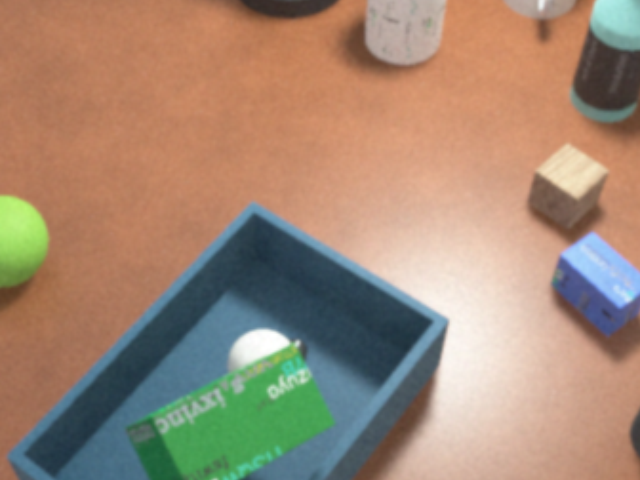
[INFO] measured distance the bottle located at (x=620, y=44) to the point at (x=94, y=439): 23 in
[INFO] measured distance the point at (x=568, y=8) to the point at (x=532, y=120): 7 in
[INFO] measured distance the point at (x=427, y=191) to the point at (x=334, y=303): 6 in
